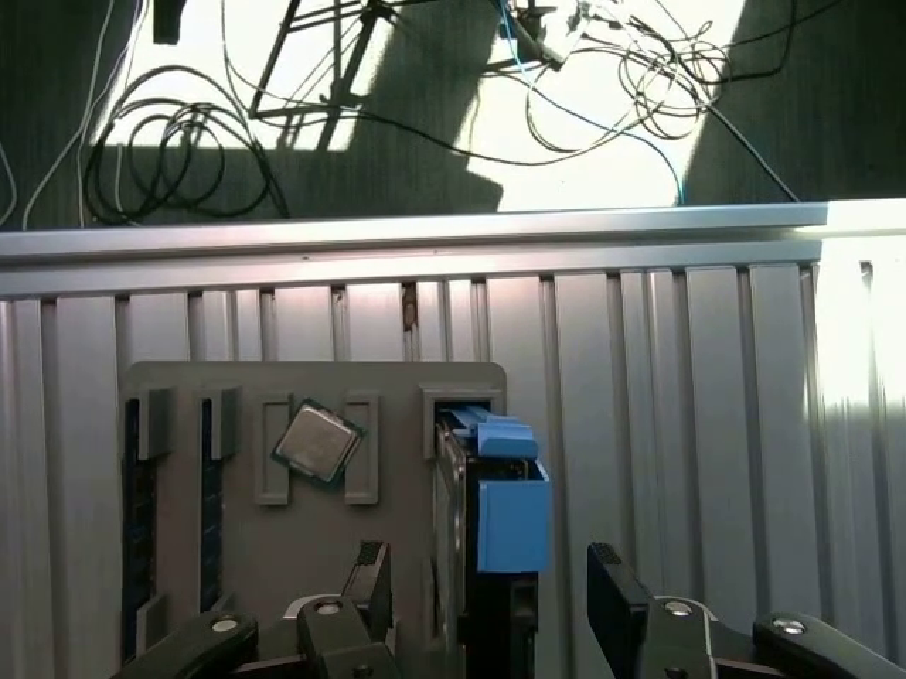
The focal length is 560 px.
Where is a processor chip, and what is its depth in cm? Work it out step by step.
Location: (316, 446)
Endpoints: (289, 426), (348, 461)
Size in the image = √((348 - 289)² + (461 - 426)²) = 69 px
Physical size ≈ 3.6 cm
Distance = focal length × physical size / size in the image = 560 × 3.6 / 69 = 29.2 cm
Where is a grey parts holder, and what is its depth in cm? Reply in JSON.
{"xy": [252, 536], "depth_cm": 30.2}
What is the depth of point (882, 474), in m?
0.336
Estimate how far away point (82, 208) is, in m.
1.143
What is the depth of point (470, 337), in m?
0.323
